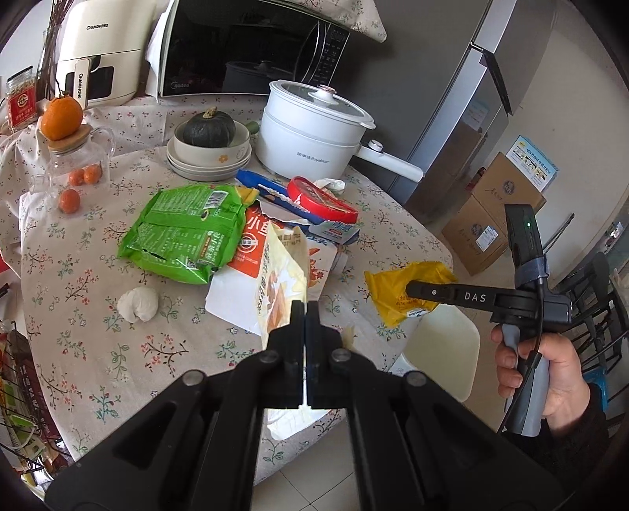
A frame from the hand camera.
Can you tell how far the white tissue ball at pixel (137,304) is from the camera? Reply in plain English. It's 21.1 centimeters away.
Please tell me the depth of point (405,136) as seen from the camera. Reply in plain English. Its depth is about 61.7 centimeters.
What's the camera depth reading for point (418,108)? Reply in plain English. About 55.0 centimeters.
